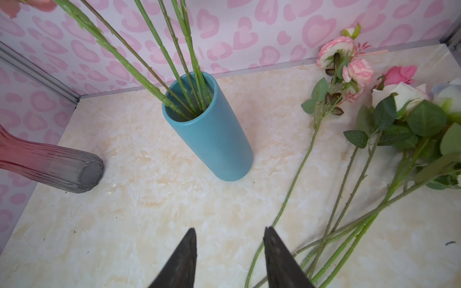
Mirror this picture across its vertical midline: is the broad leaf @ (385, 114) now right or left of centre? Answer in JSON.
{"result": "left"}

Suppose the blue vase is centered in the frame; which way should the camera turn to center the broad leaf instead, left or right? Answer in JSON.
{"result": "right"}

